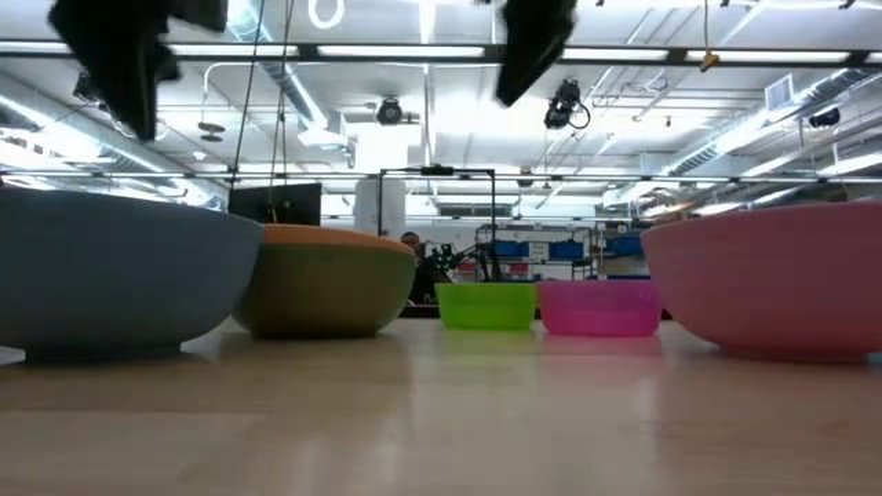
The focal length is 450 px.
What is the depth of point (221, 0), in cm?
35.3
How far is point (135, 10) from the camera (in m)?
0.31
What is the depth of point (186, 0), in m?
0.35
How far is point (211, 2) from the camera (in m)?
0.34
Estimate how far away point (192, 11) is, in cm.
36.1
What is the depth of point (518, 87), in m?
0.47
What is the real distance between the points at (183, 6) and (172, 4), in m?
0.009
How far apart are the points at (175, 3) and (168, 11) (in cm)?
1.9
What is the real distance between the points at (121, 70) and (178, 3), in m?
0.08
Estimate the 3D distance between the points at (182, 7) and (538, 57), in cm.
29.9
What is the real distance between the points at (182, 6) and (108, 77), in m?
0.09
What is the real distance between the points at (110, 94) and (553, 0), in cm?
33.2
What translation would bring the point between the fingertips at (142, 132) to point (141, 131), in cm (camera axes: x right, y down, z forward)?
-0.8, -0.4, 1.1
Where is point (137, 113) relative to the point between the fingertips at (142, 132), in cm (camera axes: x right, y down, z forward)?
0.8, -1.0, -1.8
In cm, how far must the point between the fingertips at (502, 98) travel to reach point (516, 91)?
2.2
